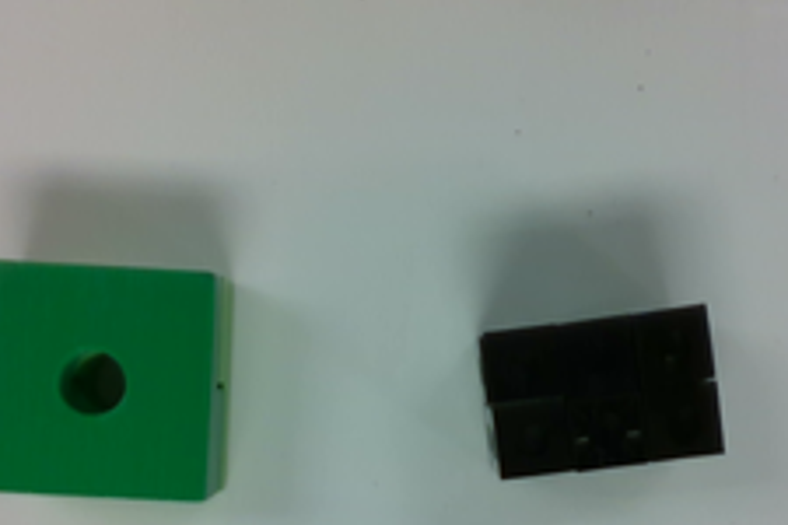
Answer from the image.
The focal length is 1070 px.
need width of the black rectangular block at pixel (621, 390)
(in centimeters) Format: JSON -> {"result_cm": 3.7}
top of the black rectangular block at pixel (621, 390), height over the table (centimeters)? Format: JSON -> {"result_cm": 3.7}
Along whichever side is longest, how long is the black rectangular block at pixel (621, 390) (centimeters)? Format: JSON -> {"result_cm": 5.6}
